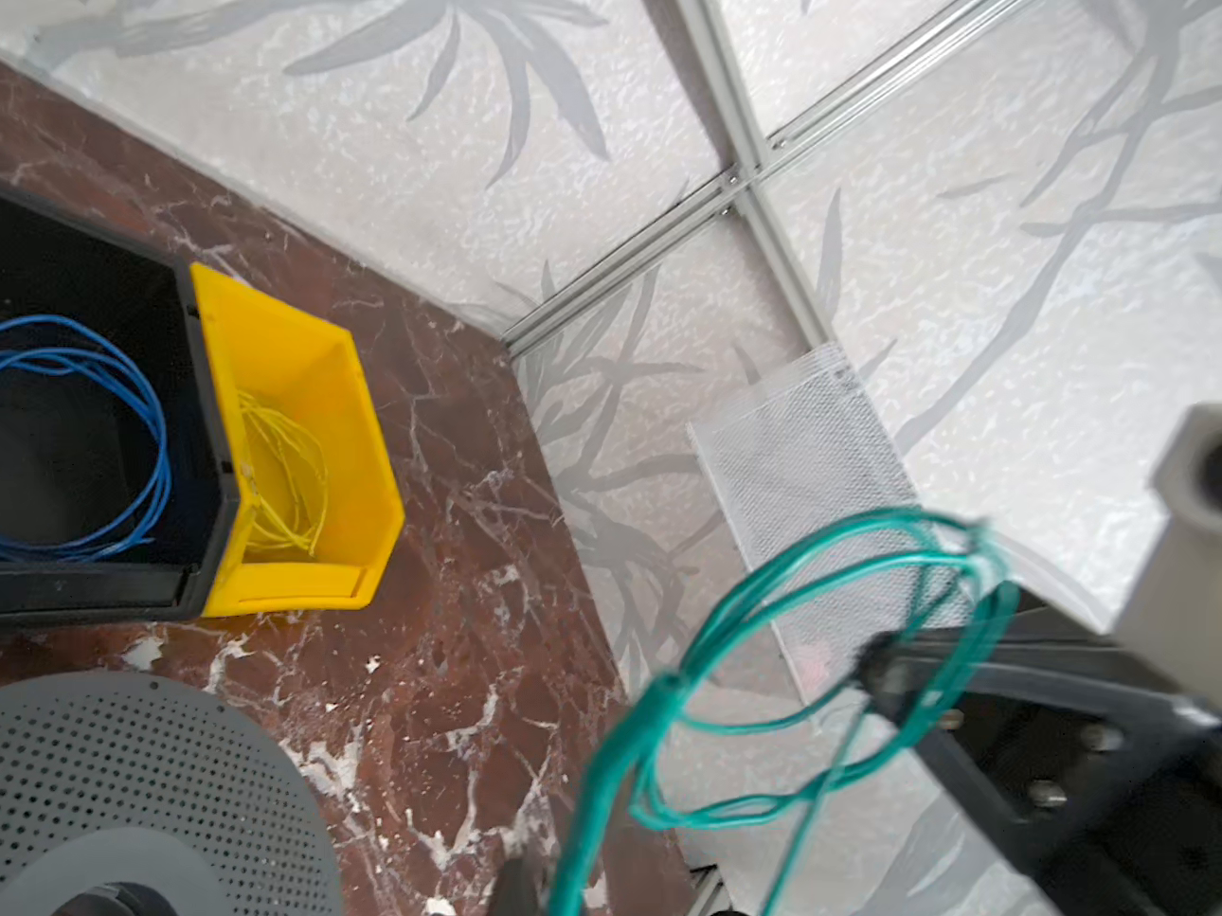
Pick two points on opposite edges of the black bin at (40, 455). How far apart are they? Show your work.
Real size ≈ 18.2 cm
Edge pixels: (62, 622), (68, 215)
Size in the image = sqrt((68 - 62)^2 + (622 - 215)^2) = 407 px
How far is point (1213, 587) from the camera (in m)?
0.185
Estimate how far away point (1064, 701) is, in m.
0.176
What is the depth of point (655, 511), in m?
0.866
